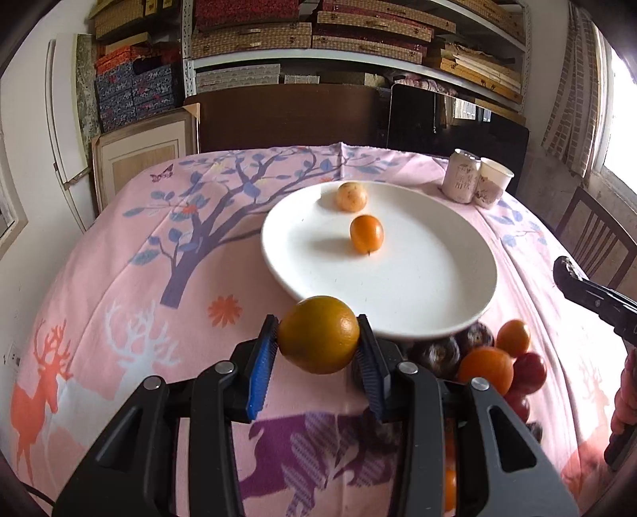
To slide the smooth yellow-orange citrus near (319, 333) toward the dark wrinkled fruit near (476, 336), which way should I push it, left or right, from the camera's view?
right
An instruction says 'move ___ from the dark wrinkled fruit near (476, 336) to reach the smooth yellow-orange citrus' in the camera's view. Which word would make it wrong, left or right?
right
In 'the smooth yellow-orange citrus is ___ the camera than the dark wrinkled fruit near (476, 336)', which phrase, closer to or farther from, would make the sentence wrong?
farther from
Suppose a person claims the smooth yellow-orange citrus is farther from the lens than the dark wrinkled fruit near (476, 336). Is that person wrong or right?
wrong
